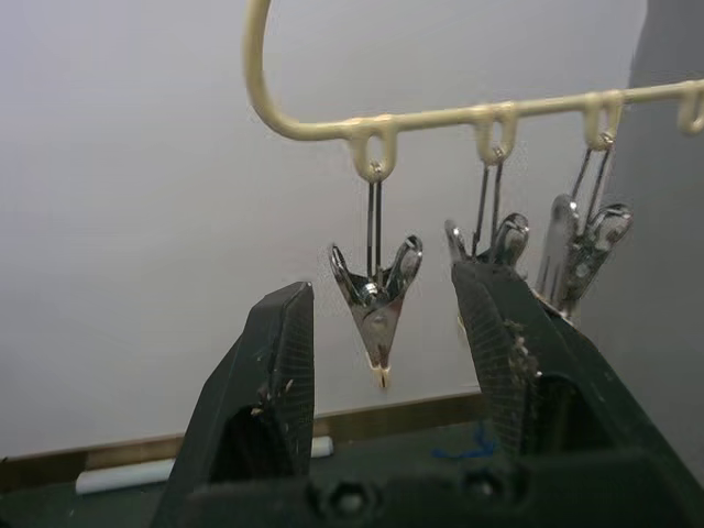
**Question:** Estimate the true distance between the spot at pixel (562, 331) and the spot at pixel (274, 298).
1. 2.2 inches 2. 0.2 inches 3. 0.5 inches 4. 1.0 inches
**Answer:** 1

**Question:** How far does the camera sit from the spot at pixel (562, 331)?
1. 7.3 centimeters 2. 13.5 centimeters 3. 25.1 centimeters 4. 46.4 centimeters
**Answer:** 1

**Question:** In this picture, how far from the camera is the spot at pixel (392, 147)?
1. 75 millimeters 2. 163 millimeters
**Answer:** 2

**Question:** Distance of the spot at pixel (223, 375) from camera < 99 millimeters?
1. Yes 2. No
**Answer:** 1

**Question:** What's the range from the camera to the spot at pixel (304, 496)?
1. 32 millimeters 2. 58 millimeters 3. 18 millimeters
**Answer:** 2

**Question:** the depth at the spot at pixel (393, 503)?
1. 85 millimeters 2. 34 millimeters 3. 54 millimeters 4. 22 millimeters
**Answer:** 3

